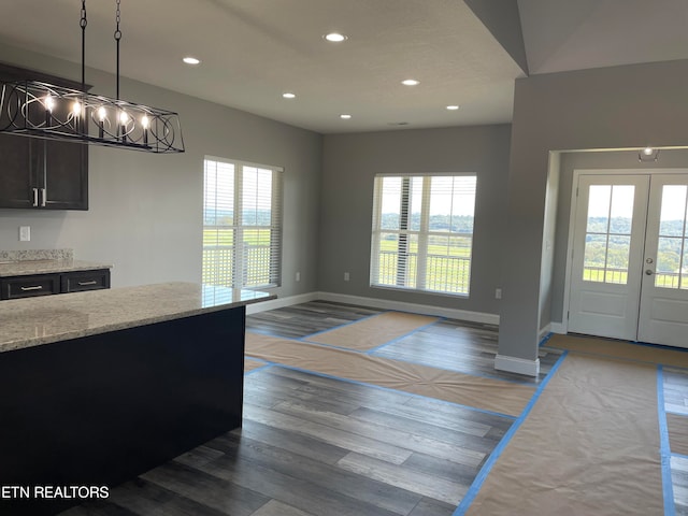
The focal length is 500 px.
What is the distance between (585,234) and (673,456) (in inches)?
137

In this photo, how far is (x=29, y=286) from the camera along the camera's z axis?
11.8ft

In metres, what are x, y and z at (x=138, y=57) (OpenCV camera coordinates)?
(-1.71, -1.66, 4.11)

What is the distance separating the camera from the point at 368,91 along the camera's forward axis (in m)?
4.98

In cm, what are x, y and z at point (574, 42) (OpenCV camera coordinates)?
(187, -175, 402)

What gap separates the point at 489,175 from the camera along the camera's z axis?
665 cm

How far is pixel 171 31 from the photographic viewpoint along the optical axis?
3459mm

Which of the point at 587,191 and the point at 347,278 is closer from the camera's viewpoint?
the point at 587,191

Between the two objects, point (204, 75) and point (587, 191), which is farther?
point (587, 191)

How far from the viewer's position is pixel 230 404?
3.17 m

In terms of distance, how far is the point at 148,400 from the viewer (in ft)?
8.63

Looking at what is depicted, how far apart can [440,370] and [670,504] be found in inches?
87.5

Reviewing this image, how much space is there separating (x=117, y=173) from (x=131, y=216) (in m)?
0.44

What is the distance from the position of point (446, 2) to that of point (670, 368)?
13.7 ft

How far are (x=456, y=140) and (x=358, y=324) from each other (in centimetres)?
286

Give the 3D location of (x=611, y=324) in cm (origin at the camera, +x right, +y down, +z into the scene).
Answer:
(323, 80, 600)

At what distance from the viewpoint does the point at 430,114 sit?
6.06 meters

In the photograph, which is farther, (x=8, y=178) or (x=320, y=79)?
(x=320, y=79)

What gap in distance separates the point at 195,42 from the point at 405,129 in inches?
160

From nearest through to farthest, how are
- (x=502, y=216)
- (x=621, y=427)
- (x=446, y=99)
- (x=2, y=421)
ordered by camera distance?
1. (x=2, y=421)
2. (x=621, y=427)
3. (x=446, y=99)
4. (x=502, y=216)

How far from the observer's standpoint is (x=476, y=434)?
3271 millimetres

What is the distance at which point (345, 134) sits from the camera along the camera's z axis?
25.4ft

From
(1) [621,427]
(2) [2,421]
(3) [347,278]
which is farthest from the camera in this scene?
(3) [347,278]
